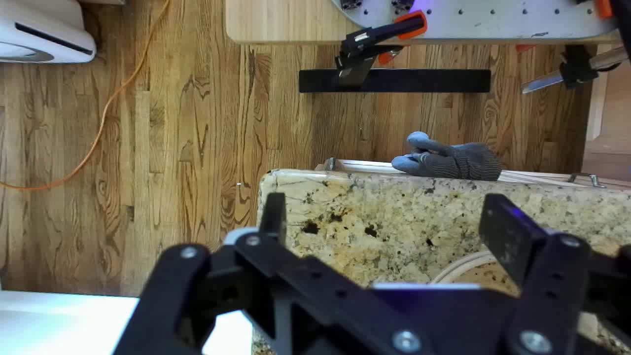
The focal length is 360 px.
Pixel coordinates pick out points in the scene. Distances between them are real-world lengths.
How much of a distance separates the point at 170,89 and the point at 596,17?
134.3 centimetres

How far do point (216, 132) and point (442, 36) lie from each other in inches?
43.21

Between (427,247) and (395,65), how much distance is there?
3.453ft

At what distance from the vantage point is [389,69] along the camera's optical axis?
4.281 ft

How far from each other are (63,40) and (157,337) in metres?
1.481

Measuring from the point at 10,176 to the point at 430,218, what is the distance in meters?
1.726

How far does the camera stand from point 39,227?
149.7 cm

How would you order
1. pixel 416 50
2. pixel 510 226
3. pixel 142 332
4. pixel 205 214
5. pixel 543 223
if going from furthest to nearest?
pixel 205 214, pixel 416 50, pixel 543 223, pixel 510 226, pixel 142 332

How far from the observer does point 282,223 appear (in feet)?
0.436

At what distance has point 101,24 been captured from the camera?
4.612 ft

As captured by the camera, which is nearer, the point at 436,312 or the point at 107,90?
the point at 436,312

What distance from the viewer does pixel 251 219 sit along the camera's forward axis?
1459mm

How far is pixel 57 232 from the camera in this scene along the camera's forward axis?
1.495 metres

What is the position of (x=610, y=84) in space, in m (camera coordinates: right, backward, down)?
(0.971, -1.203, -0.312)

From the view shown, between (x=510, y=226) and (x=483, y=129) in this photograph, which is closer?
(x=510, y=226)

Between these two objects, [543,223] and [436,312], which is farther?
[543,223]

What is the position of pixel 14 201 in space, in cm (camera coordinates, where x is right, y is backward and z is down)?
(-124.7, -148.9, 9.5)

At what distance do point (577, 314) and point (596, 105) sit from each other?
4.959ft

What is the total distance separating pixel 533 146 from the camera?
1.423 metres

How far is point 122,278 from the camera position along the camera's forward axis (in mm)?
1500

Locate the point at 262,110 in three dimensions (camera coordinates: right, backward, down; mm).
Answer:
(-218, -1412, -265)

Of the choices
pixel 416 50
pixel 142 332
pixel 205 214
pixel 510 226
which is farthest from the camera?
pixel 205 214

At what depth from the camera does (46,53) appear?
4.013 ft
